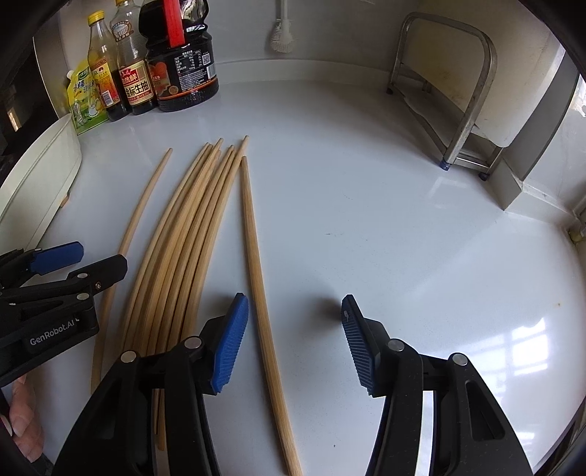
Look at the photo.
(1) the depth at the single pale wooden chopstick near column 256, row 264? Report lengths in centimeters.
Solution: approximately 13.7 cm
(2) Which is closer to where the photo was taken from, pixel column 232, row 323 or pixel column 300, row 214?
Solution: pixel column 232, row 323
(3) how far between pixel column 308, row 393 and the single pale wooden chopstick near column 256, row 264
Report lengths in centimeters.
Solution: approximately 8.2 cm
